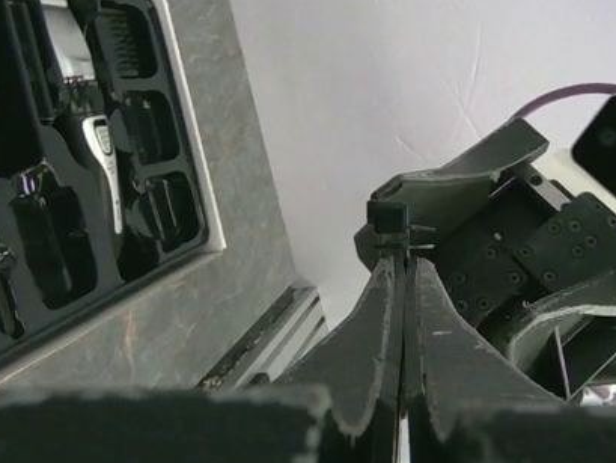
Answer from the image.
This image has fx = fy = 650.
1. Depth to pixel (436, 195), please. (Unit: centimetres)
About 23.4 centimetres.
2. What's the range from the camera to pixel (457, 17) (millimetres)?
Estimated at 721 millimetres.
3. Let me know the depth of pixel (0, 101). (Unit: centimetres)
About 37.4 centimetres.
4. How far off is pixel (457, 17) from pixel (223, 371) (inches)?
I get 18.0 inches.
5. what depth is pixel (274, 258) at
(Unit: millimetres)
Approximately 776 millimetres.
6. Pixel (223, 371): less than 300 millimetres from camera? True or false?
False.
